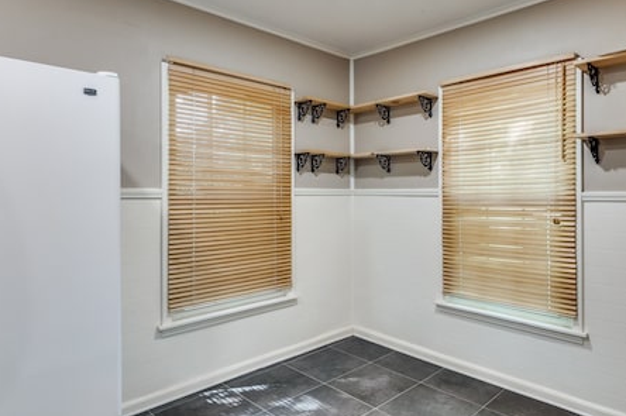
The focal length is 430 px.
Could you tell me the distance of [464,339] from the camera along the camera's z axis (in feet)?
9.80

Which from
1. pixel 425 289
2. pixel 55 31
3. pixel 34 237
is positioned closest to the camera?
pixel 34 237

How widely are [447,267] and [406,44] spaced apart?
1.78 meters

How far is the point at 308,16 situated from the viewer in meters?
2.98

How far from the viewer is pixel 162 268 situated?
110 inches

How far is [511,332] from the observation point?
8.90 ft

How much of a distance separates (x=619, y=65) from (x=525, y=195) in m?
0.90

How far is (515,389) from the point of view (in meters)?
2.68

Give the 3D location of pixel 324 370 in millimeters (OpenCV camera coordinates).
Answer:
(104, 1175, 3169)

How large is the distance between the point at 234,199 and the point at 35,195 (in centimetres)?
144

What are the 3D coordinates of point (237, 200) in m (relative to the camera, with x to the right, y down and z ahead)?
(-0.51, -0.05, 3.10)

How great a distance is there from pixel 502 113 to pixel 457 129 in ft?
1.16

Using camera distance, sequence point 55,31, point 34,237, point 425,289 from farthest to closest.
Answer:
point 425,289
point 55,31
point 34,237

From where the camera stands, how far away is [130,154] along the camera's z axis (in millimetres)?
2647

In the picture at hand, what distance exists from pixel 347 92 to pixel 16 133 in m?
2.62

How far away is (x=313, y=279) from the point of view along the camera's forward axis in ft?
11.8

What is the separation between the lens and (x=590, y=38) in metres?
2.29

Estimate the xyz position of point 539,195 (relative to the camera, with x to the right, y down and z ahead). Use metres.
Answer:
(1.42, -0.08, 2.53)

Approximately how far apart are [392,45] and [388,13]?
1.84 ft

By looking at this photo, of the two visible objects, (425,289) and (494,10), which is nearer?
(494,10)

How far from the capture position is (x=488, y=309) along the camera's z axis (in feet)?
9.30

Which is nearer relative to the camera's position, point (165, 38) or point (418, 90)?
point (165, 38)
